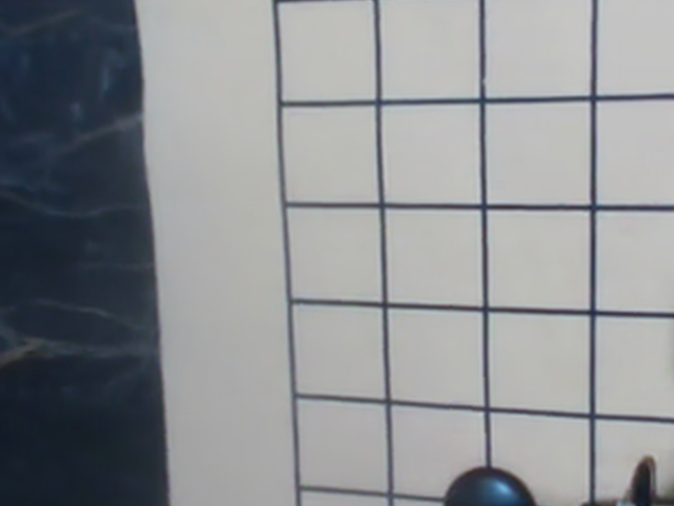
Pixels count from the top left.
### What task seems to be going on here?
It isn't clear, but it may involve placing something on the grid.

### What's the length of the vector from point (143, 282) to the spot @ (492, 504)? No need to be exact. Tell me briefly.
My estimate is 100 mm.

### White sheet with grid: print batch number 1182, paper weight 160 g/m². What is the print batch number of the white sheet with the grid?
1182

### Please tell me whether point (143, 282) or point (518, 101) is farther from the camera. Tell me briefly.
The more distant is point (143, 282).

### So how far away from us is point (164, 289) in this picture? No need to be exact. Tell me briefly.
Looks like 263 mm.

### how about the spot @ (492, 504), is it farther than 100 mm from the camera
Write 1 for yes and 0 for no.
1

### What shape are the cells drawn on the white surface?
They are roughly square.

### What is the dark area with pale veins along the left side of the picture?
A dark marble-like surface

